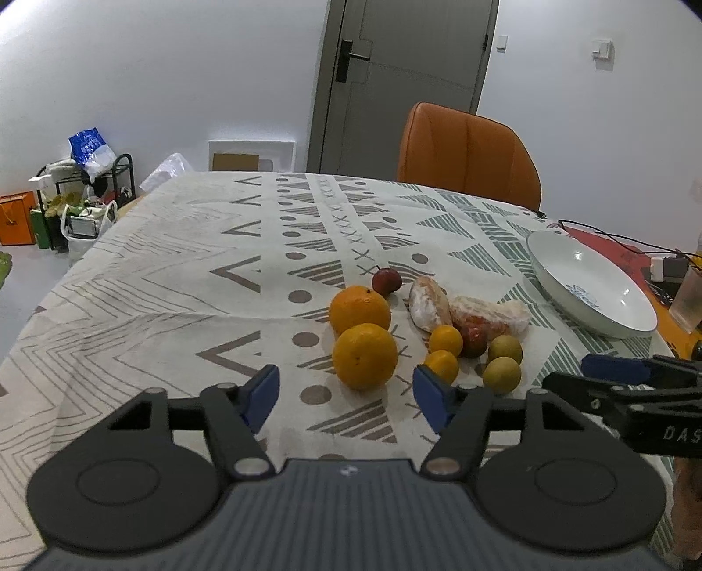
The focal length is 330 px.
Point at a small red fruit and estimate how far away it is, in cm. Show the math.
Location: (385, 280)
Edges: (376, 272), (396, 291)
Span in the image = sqrt((396 - 376)^2 + (291 - 272)^2) = 28 px
True span ≈ 2.3 cm
Distance = focal length * true span / span in the image = 330 * 2.3 / 28 = 27.1 cm
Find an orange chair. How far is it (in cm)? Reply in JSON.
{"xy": [469, 153], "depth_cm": 80.7}
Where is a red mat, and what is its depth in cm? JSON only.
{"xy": [614, 254], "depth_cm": 54.6}
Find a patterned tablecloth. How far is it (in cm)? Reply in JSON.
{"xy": [175, 280], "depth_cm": 24.5}
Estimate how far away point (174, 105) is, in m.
1.310
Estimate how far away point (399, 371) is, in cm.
21.4
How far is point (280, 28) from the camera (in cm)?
117.7
